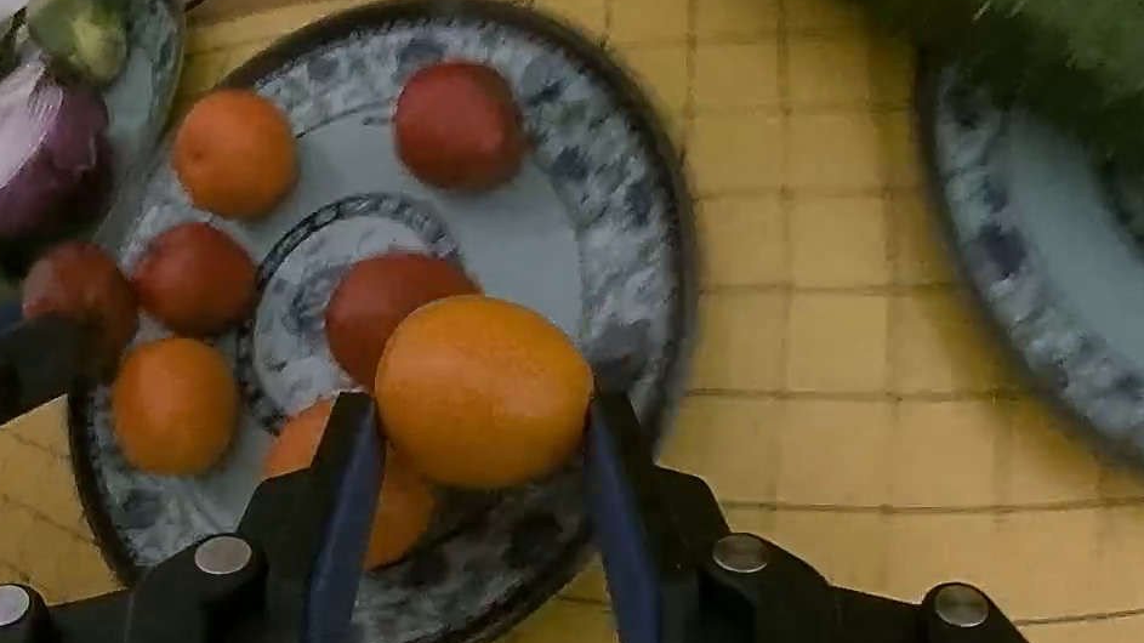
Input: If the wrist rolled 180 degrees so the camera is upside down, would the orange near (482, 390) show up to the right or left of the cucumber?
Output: right
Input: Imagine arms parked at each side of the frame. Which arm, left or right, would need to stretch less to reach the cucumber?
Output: right
